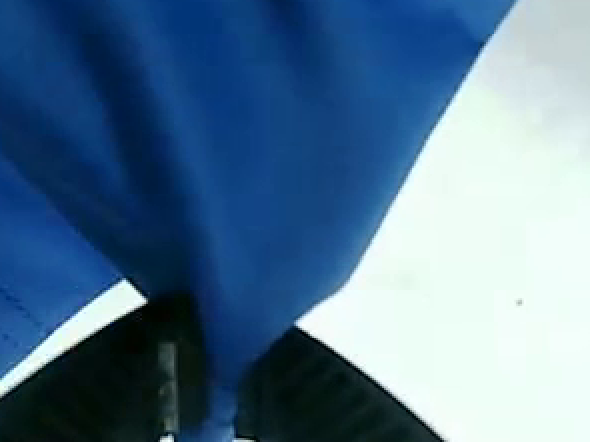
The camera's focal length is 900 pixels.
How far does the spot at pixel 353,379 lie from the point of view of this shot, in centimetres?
Around 11.5 centimetres
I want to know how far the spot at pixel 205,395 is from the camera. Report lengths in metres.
Around 0.133 metres
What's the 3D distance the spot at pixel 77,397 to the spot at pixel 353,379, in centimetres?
Around 3.4 centimetres
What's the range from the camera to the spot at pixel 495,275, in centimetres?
Around 18.9 centimetres
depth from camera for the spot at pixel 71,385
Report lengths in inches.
Around 4.4 inches
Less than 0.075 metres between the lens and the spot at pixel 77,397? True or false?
False
